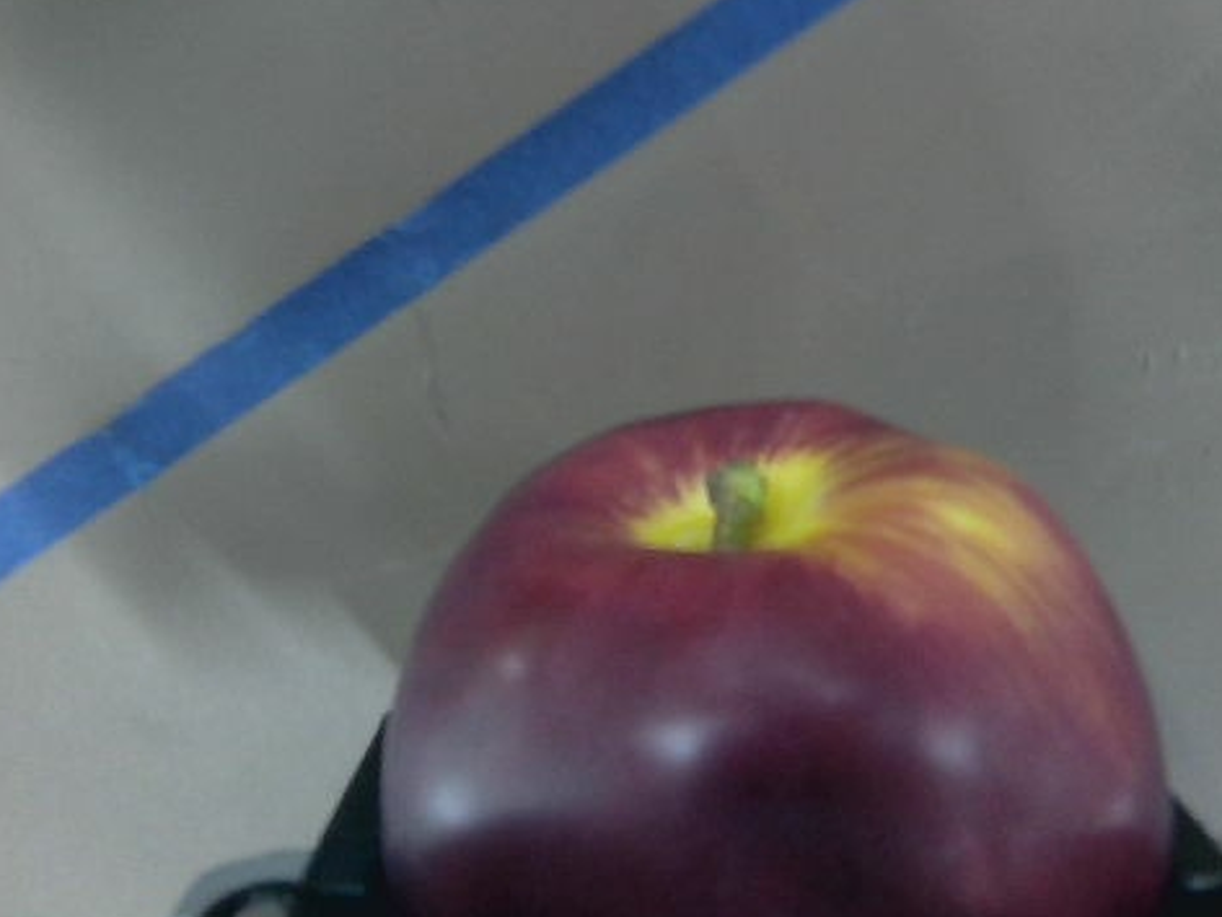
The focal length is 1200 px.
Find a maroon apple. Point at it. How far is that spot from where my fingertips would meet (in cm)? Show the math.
Where the fingertips would meet: at (734, 751), depth ≈ 16.0 cm
Maroon apple: at (770, 672), depth ≈ 11.7 cm
Ahead = object depth - fingertip depth = 11.7 - 16.0 = -4.3 cm
Right of the fingertips ≈ 0.0 cm
Down from the fingertips ≈ -2.3 cm
Straight-line distance = √(ahead² + right² + down²) = √((-4.3)² + 0.0² + (-2.3)²) = 4.9 cm
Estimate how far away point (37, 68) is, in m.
0.152
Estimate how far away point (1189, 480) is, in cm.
18.0
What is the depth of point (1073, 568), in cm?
15.7
